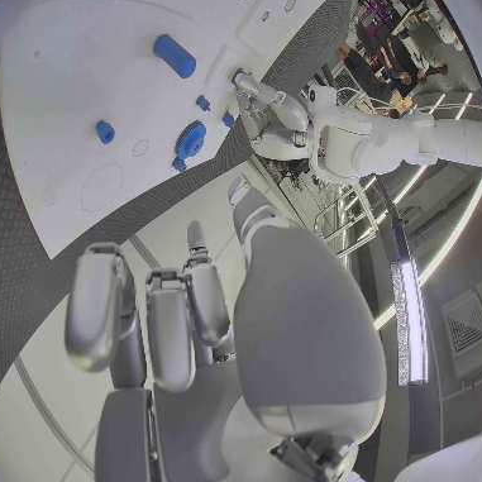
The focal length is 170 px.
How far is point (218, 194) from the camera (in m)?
1.334
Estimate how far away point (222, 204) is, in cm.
133.2
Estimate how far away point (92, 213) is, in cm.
17.7
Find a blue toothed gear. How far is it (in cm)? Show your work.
Pixel: (190, 142)
Opposite edges: (173, 163), (203, 126)
Apparent span = √((203 − 173)² + (163 − 126)²) = 48 px
Real span ≈ 7.6 cm
Depth = focal length × real span / apparent span = 170 × 7.6 / 48 = 26.9 cm
